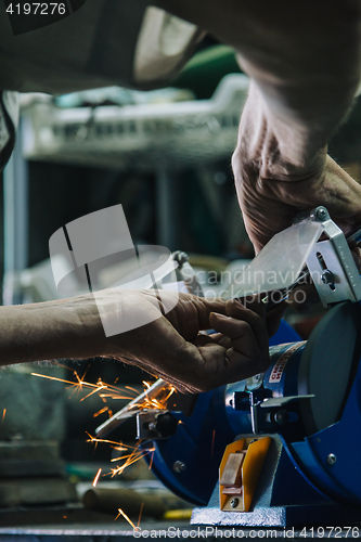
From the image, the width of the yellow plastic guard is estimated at 4.2 centimetres.
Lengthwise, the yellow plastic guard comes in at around 8.0 centimetres.
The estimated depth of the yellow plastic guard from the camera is 91.7 centimetres.
